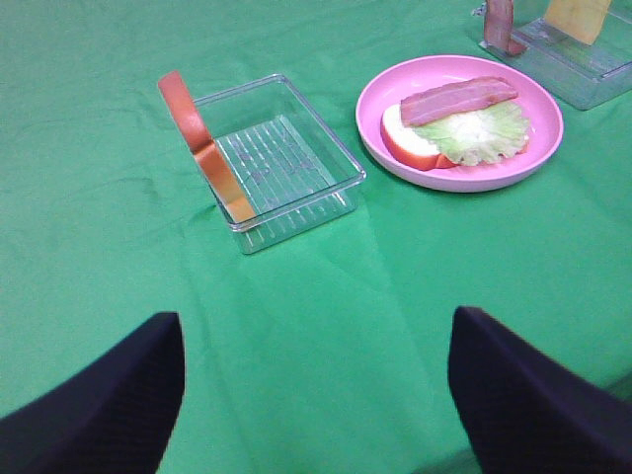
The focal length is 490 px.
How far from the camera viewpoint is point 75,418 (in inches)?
2.90

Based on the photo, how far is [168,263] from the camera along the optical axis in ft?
1.46

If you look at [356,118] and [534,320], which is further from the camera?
[356,118]

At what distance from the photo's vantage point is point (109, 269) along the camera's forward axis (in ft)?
1.45

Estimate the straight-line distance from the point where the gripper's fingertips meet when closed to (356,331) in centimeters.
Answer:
27.7

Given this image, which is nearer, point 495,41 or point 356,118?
point 356,118

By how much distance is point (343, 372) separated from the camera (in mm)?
368

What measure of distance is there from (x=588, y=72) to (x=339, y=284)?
1.206 feet

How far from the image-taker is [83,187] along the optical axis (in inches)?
20.33

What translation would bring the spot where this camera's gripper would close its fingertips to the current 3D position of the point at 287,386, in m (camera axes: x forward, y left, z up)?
(0.242, 0.019, -0.095)

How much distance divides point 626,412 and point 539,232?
40.4 centimetres

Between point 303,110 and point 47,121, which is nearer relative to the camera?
point 303,110

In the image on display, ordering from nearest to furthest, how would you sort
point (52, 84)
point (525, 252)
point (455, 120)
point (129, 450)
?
point (129, 450) → point (525, 252) → point (455, 120) → point (52, 84)

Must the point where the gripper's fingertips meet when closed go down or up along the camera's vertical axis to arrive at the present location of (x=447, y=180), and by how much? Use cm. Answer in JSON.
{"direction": "up", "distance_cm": 6.5}

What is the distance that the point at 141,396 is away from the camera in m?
0.09

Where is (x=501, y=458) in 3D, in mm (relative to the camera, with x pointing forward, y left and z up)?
(94, -36, -46)

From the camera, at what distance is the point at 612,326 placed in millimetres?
383

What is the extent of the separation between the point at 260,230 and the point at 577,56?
0.48 m

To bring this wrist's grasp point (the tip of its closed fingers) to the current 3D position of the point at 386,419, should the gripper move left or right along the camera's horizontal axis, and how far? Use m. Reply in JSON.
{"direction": "right", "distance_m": 0.051}

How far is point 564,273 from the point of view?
41.6 cm

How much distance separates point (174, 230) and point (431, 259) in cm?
24.2

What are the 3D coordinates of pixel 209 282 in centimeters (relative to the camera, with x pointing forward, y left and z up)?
(42.7, 9.1, -5.9)

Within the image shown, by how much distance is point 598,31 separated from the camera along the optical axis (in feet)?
2.03

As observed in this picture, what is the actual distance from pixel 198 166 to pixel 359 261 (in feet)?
0.53

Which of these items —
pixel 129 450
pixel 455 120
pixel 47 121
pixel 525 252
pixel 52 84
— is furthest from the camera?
pixel 52 84

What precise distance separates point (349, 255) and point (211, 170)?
14.2 cm

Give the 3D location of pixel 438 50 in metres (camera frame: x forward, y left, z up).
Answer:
(0.653, -0.166, 0.219)
